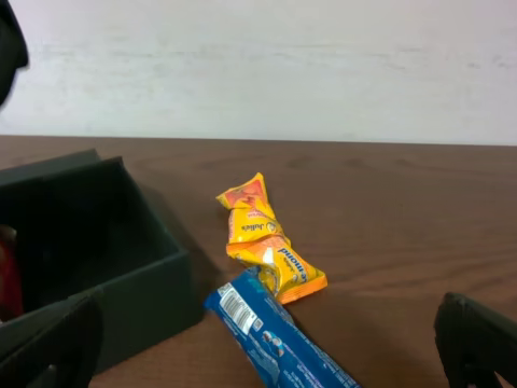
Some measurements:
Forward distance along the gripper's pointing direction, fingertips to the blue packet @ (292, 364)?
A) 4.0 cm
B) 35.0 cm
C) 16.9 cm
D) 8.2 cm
D) 8.2 cm
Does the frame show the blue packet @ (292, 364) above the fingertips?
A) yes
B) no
B) no
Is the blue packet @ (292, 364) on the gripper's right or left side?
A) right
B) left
A) right
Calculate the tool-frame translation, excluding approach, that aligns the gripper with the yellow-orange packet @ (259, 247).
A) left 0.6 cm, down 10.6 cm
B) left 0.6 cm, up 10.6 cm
A) left 0.6 cm, down 10.6 cm
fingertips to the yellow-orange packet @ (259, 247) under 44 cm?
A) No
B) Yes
B) Yes
